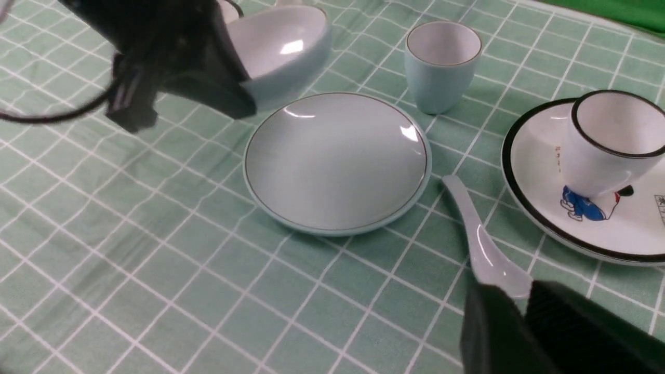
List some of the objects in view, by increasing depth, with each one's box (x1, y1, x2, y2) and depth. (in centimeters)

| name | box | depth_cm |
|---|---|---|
| white spoon | [442, 176, 533, 299] | 38.7 |
| white cup | [560, 90, 665, 198] | 38.8 |
| light blue plate | [244, 92, 432, 236] | 46.5 |
| light blue cup | [405, 21, 482, 115] | 49.9 |

